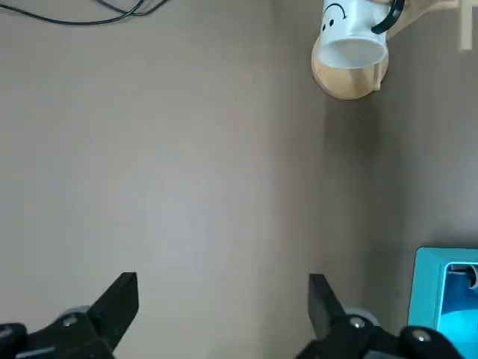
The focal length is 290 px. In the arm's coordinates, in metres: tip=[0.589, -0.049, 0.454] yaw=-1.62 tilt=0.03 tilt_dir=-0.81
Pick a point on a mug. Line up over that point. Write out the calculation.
Mug: at (355, 25)
Where the gripper would land: (235, 185)
Gap right in the image ≈ 0.157 m
Gap up in the image ≈ 0.227 m
Image right, in the arm's axes = (cos(yaw), sin(yaw)) = (cos(-1.62), sin(-1.62)) = (-0.049, -0.999)
Image up, in the arm's axes = (-sin(yaw), cos(yaw)) = (0.999, -0.049)
Move = gap right × image right + gap up × image up = 0.157 × (-0.049, -0.999) + 0.227 × (0.999, -0.049) = (0.219, -0.168) m
Goal = tip + move = (0.589, -0.049) + (0.219, -0.168) = (0.808, -0.217) m
Length of the move = √(0.219² + (-0.168)²) = 0.276 m
Lined up before moving (within 0.02 m)? 0.276 ≥ 0.02, so no
